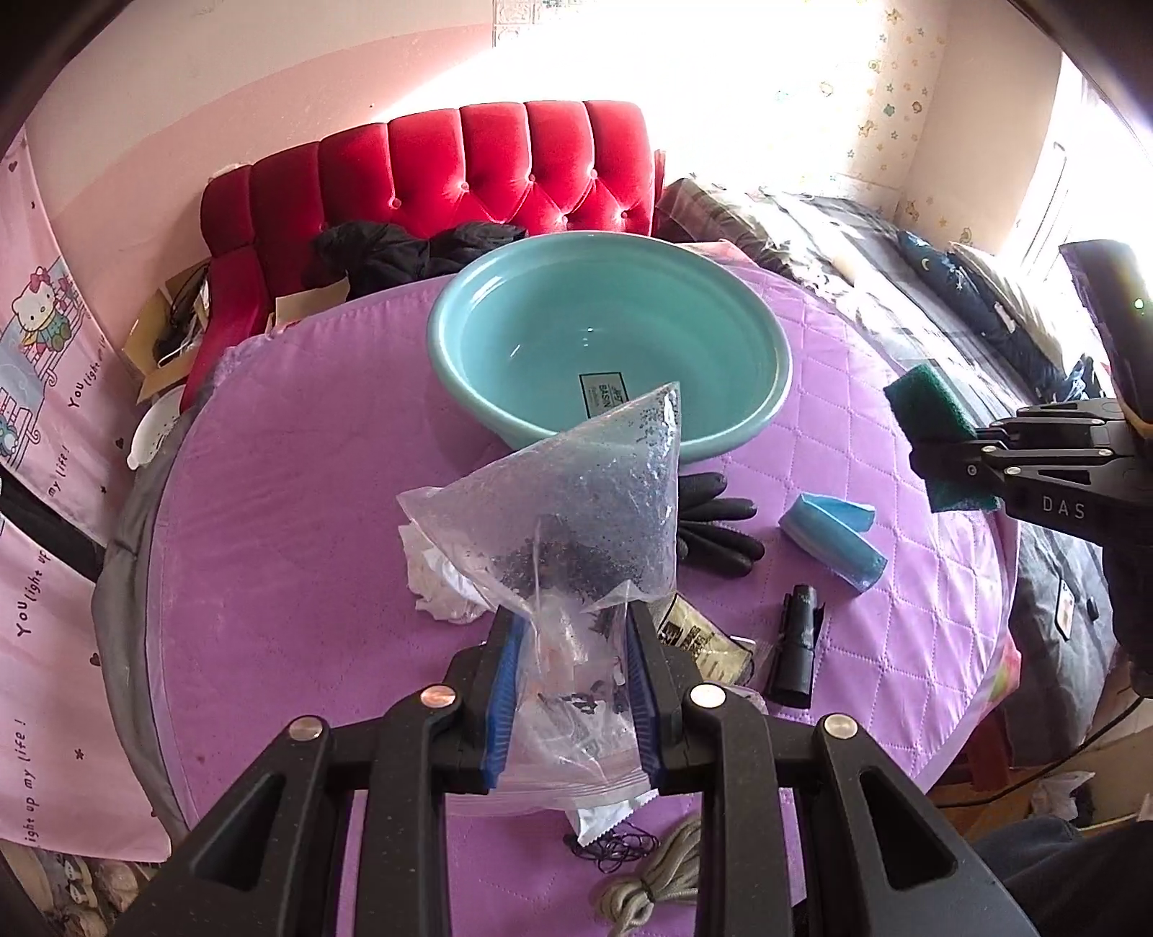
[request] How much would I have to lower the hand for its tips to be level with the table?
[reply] 15.7cm
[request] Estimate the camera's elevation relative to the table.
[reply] 28.7cm
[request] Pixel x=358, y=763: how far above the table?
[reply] 20.5cm
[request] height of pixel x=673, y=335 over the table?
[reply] 3.3cm
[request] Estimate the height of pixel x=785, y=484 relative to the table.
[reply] 1.7cm
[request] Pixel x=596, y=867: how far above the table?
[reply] 0.0cm
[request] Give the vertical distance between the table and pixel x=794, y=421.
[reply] 2.2cm
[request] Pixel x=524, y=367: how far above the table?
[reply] 1.5cm
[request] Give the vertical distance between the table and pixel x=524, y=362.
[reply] 1.7cm
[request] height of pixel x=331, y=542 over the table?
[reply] 0.0cm
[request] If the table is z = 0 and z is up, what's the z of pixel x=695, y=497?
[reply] 4.1cm
